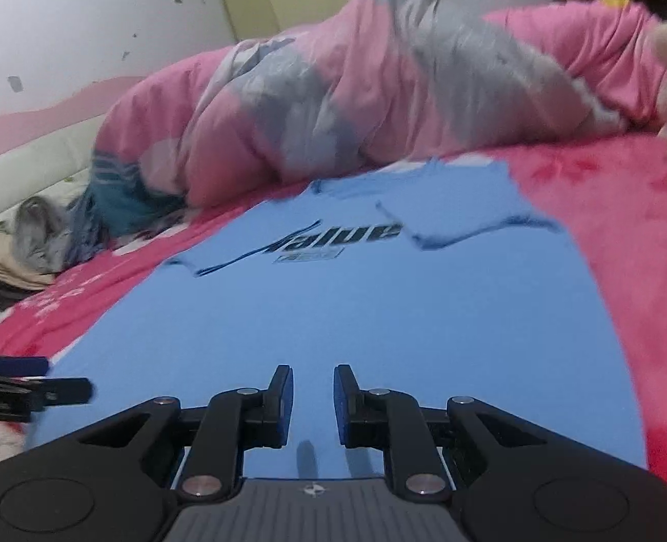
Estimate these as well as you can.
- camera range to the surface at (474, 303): 239 mm
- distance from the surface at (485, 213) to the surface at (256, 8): 2356 mm
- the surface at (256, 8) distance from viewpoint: 1969 mm
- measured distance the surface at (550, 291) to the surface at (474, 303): 53 mm
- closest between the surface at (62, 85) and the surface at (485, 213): The surface at (485, 213)
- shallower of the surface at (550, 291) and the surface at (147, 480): The surface at (147, 480)
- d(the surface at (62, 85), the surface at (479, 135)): 1536 mm
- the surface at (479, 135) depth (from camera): 574 mm
